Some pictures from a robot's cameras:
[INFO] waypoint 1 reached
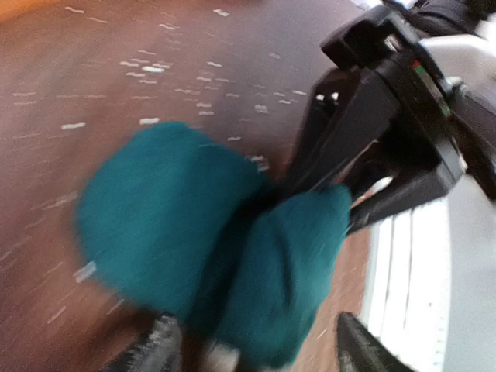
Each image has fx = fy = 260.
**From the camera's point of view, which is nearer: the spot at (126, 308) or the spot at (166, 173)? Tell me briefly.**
The spot at (126, 308) sits closer.

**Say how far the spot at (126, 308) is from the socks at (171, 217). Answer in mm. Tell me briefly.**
My estimate is 45mm.

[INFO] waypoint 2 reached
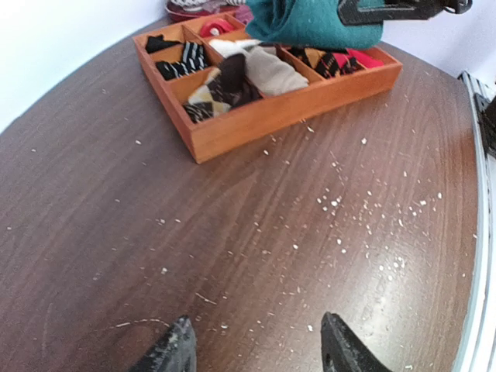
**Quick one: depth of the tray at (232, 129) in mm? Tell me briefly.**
The camera is 256mm from the tray at (232, 129).

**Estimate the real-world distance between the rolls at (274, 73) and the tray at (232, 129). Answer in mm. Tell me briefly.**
~83mm

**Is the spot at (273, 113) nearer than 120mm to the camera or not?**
No.

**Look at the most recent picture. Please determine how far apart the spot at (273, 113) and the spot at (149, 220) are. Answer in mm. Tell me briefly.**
Best guess: 168mm.

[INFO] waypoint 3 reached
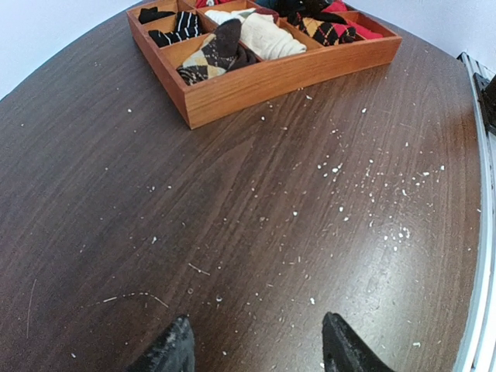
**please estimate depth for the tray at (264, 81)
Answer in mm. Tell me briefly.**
251mm from the camera.

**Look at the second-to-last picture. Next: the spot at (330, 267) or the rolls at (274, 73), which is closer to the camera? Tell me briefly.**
The spot at (330, 267) is nearer.

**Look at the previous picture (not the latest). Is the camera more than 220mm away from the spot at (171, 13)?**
Yes.

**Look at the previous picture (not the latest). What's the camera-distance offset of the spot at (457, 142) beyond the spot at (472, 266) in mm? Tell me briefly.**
It's 99mm farther away.

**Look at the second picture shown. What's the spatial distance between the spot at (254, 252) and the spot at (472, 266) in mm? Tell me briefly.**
The distance is about 243mm.

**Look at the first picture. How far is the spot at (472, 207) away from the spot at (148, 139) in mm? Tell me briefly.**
My estimate is 463mm.

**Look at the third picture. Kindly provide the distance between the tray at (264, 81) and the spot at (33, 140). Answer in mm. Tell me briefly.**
~291mm

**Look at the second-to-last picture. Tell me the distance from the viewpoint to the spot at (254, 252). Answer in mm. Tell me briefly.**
About 221mm from the camera.

